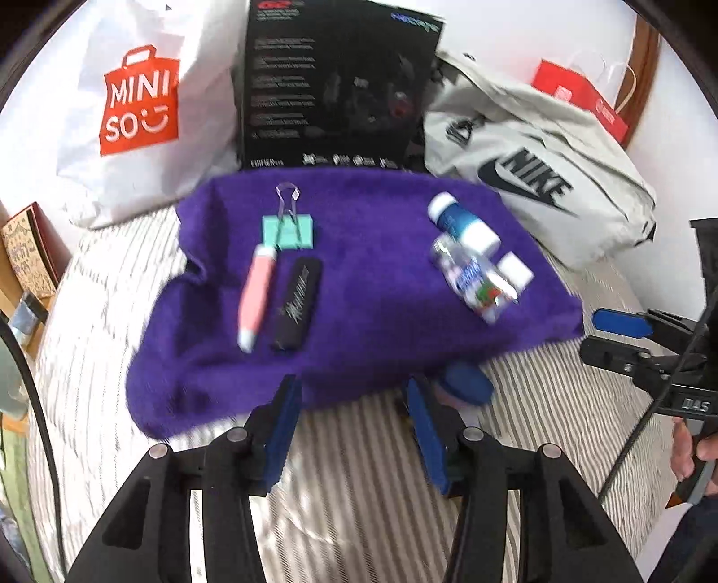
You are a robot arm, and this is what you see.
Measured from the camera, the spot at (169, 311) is 13.8 cm away.
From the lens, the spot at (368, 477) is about 14.2 cm away.
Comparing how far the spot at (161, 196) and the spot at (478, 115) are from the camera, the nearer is the spot at (161, 196).
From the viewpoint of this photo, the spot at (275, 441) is 8.1 cm away.
